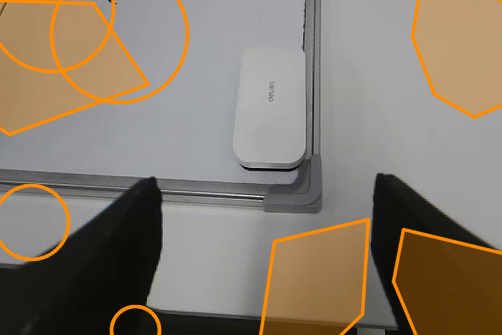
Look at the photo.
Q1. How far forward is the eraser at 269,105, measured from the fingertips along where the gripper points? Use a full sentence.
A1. Only counting the approach direction, the eraser at 269,105 is forward of the fingertip plane by 23.4 cm.

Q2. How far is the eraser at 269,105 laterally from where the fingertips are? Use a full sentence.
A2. For the fingers to line up with the eraser at 269,105, the hand should shift 0.8 cm to the right.

